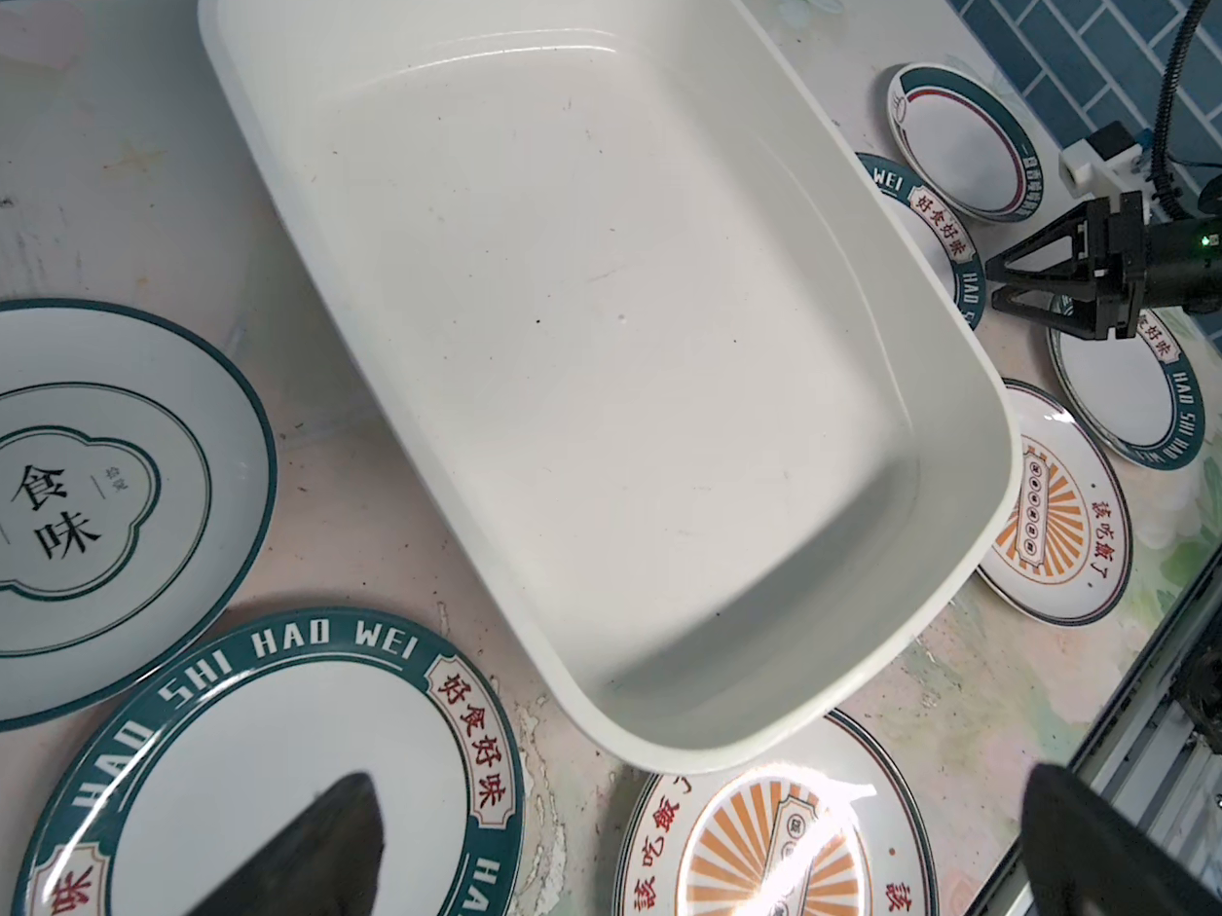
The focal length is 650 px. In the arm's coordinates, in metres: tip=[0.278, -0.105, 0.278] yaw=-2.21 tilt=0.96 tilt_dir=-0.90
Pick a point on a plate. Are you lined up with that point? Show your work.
Plate: pixel (32, 456)
Where the gripper would land if lowered straight down: (508, 771)
Gap right in the picture ~ -0.224 m
Gap up in the picture ~ 0.124 m
Picture right, in the arm's axes = (cos(yaw), sin(yaw)) = (cos(-2.21), sin(-2.21)) = (-0.597, -0.803)
Picture up, in the arm's axes = (-sin(yaw), cos(yaw)) = (0.803, -0.597)
Move = gap right * picture right + gap up * picture up = -0.224 * (-0.597, -0.803) + 0.124 * (0.803, -0.597) = (0.233, 0.106) m
Target = tip + move = (0.278, -0.105) + (0.233, 0.106) = (0.511, 0.001) m
Length of the move = sqrt(0.233**2 + 0.106**2) = 0.256 m
Lined up (within 0.02 m)? 0.256 >= 0.02, so no
